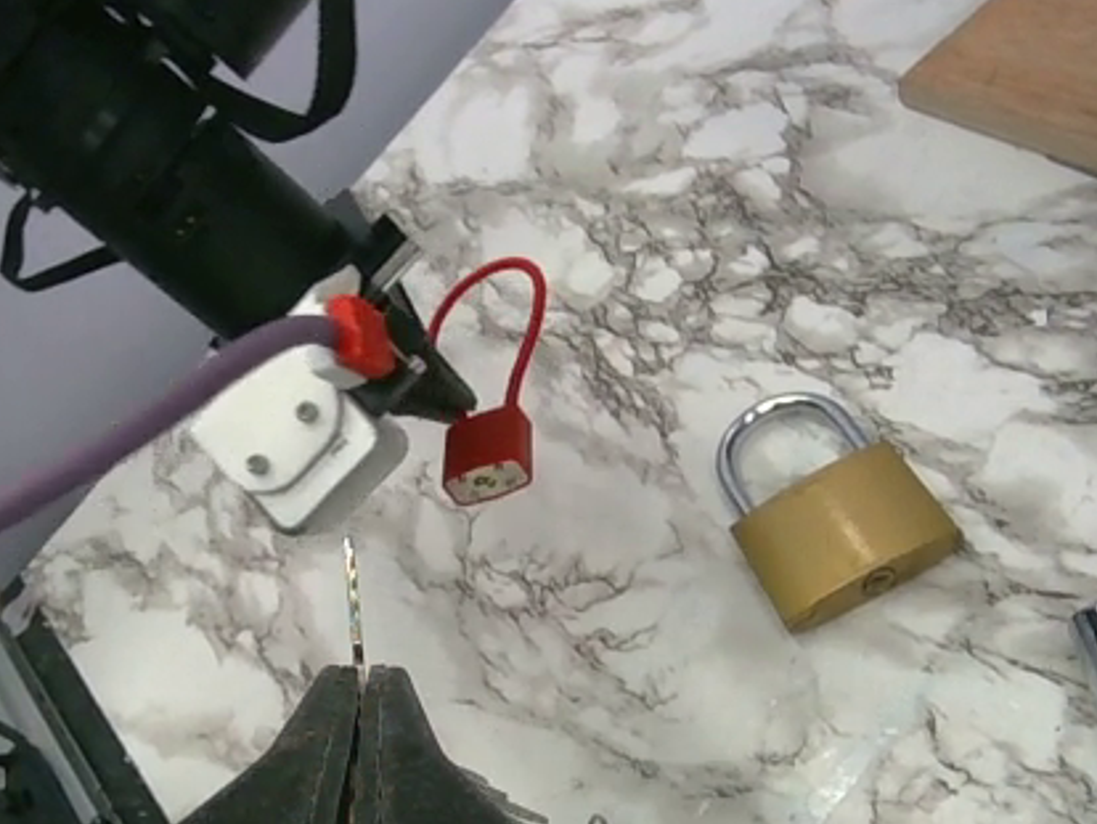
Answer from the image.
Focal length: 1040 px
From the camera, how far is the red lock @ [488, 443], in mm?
roughly 393 millimetres
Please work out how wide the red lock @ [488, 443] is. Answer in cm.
roughly 3.3 centimetres
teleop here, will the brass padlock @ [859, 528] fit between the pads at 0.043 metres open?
nope
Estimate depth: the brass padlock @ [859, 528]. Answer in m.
roughly 0.371 metres
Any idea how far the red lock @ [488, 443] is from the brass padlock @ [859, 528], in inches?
roughly 5.4 inches
